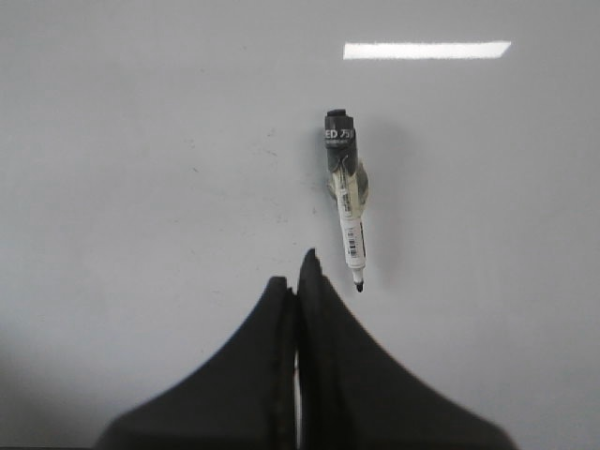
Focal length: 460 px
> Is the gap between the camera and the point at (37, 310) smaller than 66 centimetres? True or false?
true
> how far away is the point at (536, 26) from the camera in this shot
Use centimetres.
30.5 centimetres
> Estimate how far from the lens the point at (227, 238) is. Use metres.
0.351 metres
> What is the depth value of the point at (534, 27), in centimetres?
30.5 centimetres
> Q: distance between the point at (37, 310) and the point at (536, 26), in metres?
0.423 metres
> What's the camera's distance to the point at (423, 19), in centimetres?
30.5 centimetres
